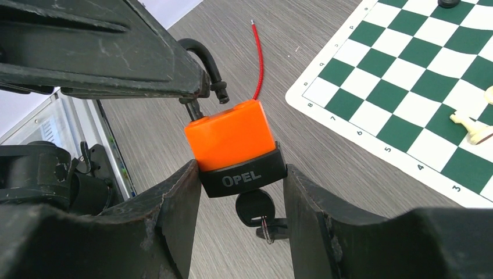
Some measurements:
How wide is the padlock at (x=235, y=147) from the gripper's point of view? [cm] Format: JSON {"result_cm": 4.1}
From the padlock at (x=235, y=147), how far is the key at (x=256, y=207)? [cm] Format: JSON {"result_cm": 3.8}
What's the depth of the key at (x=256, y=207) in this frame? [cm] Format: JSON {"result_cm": 13.9}
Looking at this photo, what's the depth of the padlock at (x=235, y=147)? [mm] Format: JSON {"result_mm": 126}
